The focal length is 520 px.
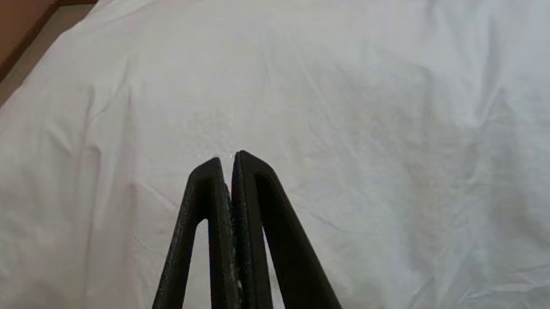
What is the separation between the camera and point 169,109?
48.9cm

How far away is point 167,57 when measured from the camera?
513mm

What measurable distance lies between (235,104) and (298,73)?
0.210 ft

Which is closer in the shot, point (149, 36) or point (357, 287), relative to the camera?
point (357, 287)

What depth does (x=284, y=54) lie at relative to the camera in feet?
1.661

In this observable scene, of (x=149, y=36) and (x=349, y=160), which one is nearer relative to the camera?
(x=349, y=160)

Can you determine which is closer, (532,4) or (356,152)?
(356,152)

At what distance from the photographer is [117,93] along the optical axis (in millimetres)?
495

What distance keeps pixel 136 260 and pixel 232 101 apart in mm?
178

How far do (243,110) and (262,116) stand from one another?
19 mm

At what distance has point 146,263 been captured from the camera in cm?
47.6

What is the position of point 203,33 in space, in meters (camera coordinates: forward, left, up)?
(0.530, 0.073, 0.122)

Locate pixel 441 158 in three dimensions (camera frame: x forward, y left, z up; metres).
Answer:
(0.488, -0.144, -0.005)

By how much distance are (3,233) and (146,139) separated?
0.213 meters

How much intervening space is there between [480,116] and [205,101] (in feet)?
0.795

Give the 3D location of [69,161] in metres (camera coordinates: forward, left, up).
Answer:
(0.499, 0.207, -0.006)

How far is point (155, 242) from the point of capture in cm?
47.3

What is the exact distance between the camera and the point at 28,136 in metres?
0.514

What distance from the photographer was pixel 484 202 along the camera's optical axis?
0.493 metres

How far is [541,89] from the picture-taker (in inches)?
19.54

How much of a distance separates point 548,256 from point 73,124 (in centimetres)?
45.3
